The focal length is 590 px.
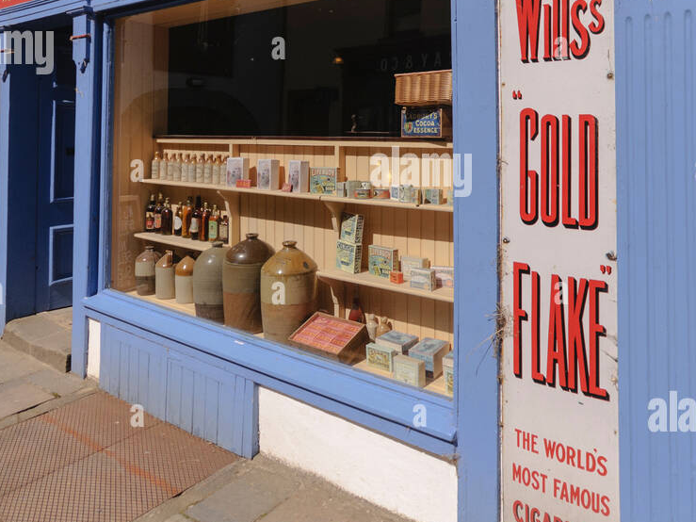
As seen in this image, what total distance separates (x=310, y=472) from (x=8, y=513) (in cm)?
171

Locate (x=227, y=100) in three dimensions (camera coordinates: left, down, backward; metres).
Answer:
(1.19, -1.64, -6.05)

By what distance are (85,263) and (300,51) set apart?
2.74m

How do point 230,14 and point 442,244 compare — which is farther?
point 230,14

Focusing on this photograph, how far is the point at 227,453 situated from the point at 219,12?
3.72 m

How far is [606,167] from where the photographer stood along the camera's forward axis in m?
2.48

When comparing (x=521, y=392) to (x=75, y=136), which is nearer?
(x=521, y=392)

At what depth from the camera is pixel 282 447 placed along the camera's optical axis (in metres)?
4.09

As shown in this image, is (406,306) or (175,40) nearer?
(406,306)

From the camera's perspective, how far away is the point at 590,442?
2624 millimetres

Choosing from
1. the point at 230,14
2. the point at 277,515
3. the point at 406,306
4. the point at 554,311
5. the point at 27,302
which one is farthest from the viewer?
the point at 27,302

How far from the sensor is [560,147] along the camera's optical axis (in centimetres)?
261

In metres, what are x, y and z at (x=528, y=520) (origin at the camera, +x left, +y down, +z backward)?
(-0.88, 1.24, -2.85)

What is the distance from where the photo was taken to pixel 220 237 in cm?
549

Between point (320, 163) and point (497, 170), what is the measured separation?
7.00ft

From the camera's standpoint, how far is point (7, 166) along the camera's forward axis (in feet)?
21.5

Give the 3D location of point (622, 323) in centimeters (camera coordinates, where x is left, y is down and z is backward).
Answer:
(-119, 27, -245)

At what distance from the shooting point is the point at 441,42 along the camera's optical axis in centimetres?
451

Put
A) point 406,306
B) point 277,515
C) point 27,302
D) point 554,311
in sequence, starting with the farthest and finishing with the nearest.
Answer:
point 27,302, point 406,306, point 277,515, point 554,311

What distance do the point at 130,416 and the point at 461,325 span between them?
122 inches

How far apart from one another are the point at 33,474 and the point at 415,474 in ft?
8.32

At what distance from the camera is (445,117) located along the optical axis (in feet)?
12.3

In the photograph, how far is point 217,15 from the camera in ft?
17.9
